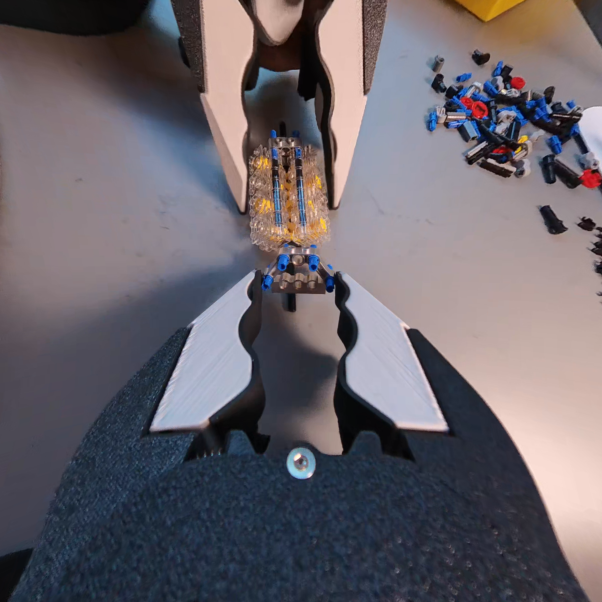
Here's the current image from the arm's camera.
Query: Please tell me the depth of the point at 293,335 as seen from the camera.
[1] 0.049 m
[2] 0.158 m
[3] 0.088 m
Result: 2
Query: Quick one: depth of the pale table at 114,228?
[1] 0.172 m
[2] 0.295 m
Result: 1
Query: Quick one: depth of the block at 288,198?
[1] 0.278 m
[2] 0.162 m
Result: 2
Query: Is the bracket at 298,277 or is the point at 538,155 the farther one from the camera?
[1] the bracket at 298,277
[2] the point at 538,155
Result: 2
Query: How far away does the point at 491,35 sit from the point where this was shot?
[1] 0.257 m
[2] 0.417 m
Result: 1
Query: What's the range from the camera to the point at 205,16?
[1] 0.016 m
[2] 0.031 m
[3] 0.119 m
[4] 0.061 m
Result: 3
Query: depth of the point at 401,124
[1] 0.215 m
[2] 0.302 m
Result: 1
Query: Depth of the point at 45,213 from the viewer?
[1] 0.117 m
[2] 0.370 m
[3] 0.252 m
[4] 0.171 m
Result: 4
